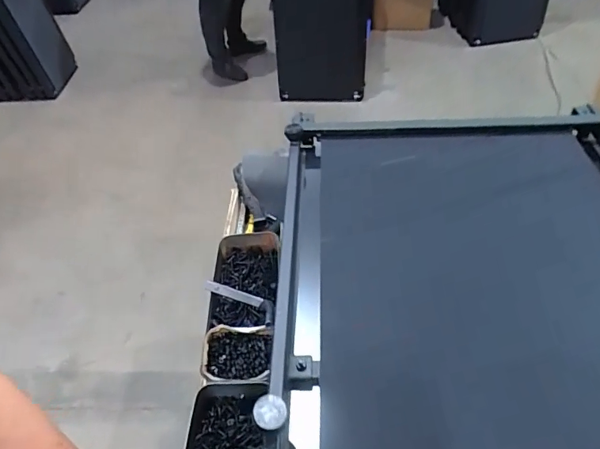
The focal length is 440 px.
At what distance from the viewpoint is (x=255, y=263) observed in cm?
92.2

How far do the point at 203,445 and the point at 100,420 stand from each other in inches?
31.93

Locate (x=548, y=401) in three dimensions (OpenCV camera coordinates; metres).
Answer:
(0.287, 0.204, 0.510)

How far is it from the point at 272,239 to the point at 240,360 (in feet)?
0.893

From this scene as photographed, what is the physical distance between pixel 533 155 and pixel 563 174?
0.047 m

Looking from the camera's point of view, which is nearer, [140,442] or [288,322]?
[288,322]

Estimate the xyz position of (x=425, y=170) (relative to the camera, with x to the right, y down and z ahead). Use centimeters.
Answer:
(17.9, -7.7, 62.9)

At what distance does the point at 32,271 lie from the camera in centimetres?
183.6

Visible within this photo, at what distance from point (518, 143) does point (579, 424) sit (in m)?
0.372

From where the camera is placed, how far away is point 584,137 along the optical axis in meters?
0.711

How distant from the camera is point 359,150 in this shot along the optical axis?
68.8cm

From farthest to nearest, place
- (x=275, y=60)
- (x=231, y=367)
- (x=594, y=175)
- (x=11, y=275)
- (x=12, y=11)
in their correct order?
(x=275, y=60), (x=12, y=11), (x=11, y=275), (x=231, y=367), (x=594, y=175)

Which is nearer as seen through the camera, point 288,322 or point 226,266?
point 288,322

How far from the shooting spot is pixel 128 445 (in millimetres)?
1236

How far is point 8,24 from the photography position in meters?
2.183

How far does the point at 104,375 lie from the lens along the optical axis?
55.21 inches

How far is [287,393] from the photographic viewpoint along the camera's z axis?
44.0 centimetres

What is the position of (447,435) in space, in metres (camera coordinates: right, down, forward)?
(0.175, 0.250, 0.523)

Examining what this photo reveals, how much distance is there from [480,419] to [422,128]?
42.2 centimetres

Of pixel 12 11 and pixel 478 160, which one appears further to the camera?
pixel 12 11

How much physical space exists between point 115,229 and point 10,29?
3.956 ft

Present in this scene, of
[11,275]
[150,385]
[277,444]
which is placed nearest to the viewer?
[277,444]

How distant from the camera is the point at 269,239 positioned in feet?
3.052
